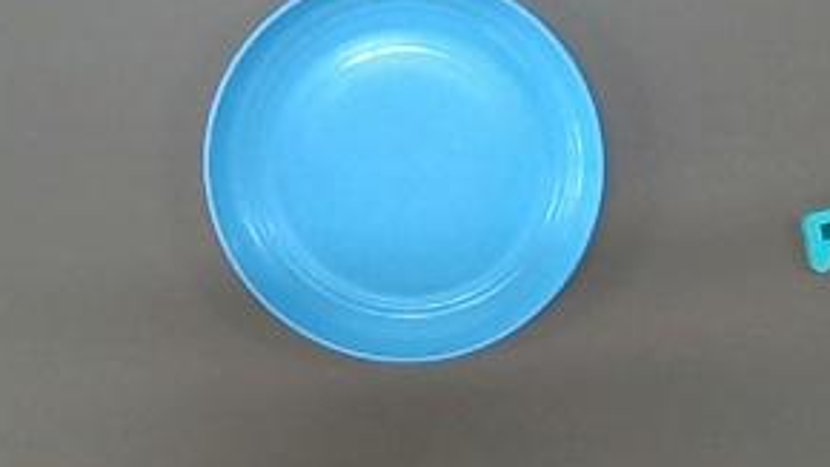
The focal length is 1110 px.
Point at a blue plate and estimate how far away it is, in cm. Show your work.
Pixel: (407, 161)
Endpoints: (204, 164), (605, 164)
Apparent size = 605 - 204 = 401 px
Physical size ≈ 19.9 cm
Distance = focal length · physical size / apparent size = 1110 · 19.9 / 401 = 55.1 cm
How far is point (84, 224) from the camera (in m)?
0.58
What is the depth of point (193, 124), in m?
0.57
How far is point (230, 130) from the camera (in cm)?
55.3
